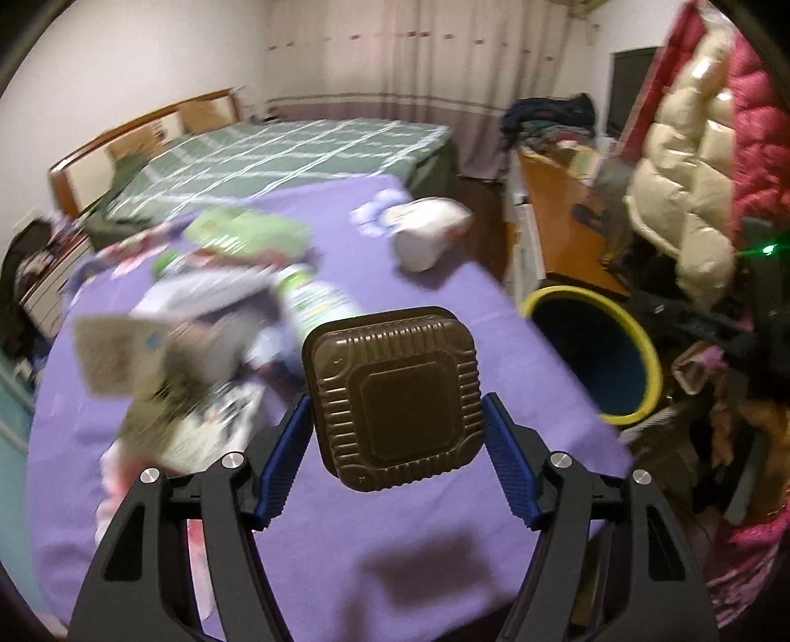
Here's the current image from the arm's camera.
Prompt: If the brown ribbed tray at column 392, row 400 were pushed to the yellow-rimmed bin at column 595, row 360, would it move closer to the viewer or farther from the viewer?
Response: farther

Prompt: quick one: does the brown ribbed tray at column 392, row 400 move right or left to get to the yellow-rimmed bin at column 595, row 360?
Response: right

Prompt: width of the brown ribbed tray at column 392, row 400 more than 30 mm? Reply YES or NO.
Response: YES

